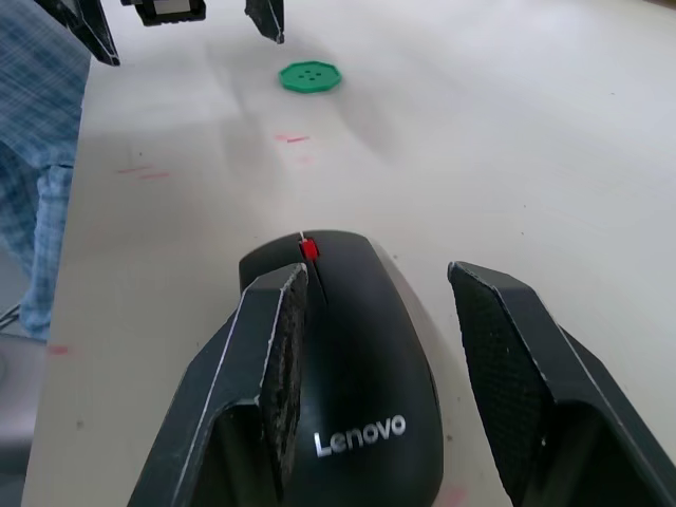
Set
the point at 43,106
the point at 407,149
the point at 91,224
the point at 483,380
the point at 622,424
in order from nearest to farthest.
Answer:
1. the point at 622,424
2. the point at 483,380
3. the point at 91,224
4. the point at 407,149
5. the point at 43,106

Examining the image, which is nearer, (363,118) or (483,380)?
(483,380)

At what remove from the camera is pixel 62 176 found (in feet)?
2.178

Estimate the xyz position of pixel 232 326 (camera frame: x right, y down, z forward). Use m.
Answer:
(-0.017, 0.013, 0.068)

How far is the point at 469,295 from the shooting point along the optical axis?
0.087 metres

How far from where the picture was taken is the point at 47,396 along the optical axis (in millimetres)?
152

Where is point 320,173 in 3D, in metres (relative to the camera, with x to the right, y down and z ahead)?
(-0.011, -0.043, 0.247)

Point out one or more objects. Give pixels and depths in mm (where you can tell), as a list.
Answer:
- pale counter (507, 138)
- mouse (343, 360)
- green disc (308, 77): 323 mm
- red wheel (308, 250): 163 mm

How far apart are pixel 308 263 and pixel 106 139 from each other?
195 mm

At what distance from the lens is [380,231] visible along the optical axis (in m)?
0.212

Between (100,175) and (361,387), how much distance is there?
20.6 centimetres

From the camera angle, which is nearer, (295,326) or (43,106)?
(295,326)

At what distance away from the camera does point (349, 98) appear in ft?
1.024

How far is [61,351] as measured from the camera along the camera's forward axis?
165 millimetres

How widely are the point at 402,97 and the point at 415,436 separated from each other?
0.845ft

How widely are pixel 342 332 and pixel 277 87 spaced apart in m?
0.243

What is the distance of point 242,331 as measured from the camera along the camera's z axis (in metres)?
0.067

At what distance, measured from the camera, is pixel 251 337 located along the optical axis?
66 millimetres
